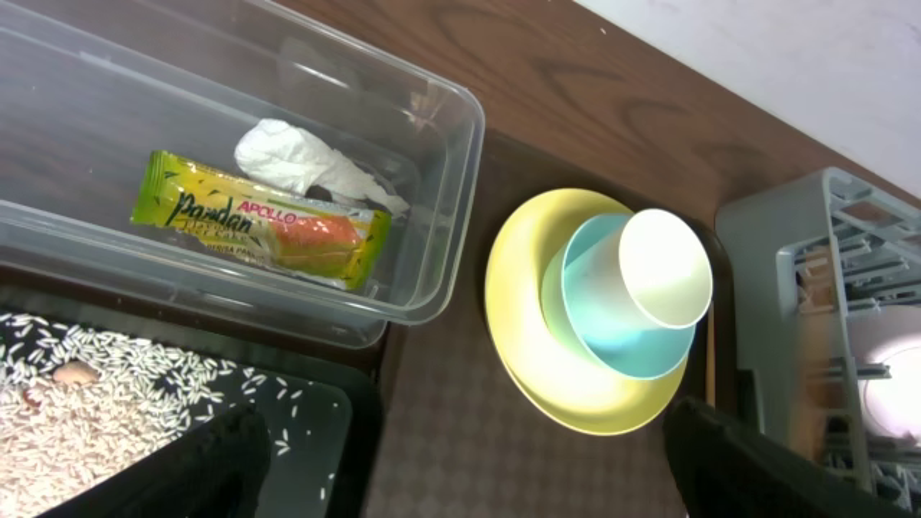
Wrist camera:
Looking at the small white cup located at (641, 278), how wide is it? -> Roughly 9.2 centimeters.
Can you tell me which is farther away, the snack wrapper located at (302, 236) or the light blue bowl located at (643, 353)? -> The light blue bowl.
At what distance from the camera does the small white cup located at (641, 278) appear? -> Roughly 29.2 centimeters.
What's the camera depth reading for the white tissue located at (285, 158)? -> Roughly 27.5 centimeters.
